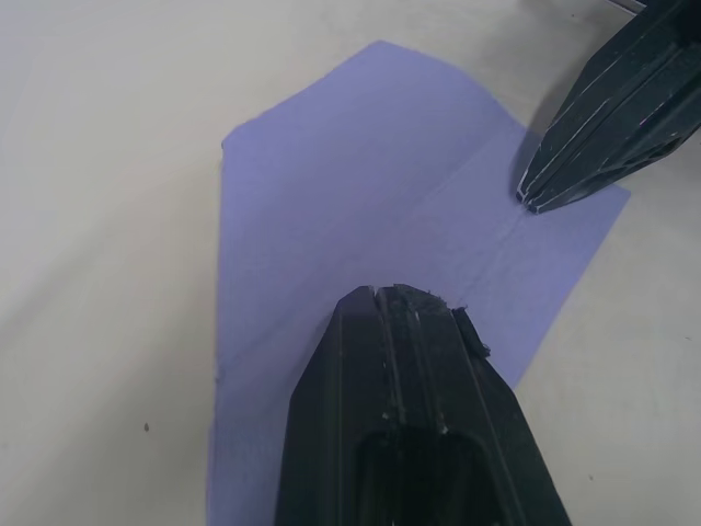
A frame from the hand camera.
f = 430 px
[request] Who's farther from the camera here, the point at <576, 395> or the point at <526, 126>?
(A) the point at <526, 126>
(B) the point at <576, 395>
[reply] (A) the point at <526, 126>
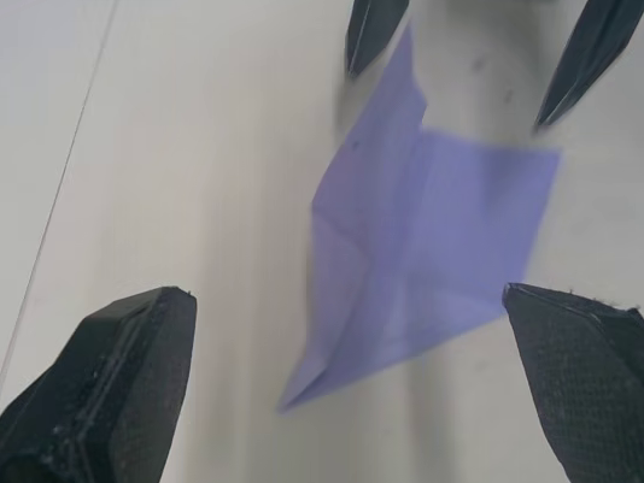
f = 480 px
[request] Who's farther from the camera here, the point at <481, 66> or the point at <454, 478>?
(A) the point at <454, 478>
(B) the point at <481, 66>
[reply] (B) the point at <481, 66>
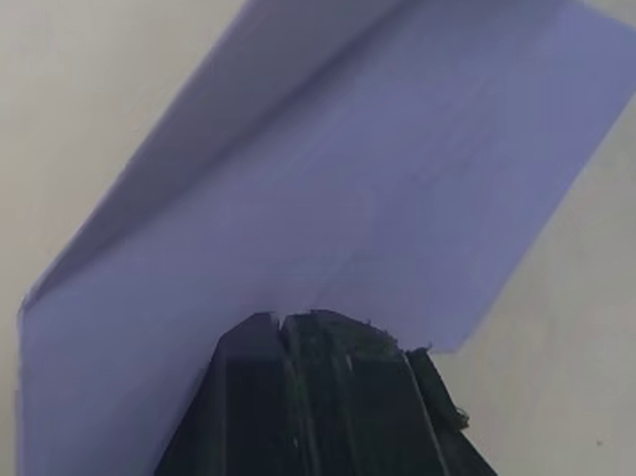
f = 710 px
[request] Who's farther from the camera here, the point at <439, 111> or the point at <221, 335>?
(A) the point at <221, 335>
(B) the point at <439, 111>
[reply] (B) the point at <439, 111>
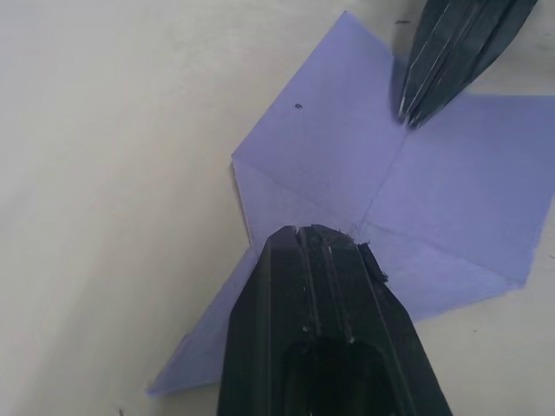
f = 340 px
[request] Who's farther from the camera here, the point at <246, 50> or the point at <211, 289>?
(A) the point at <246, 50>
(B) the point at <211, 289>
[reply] (A) the point at <246, 50>
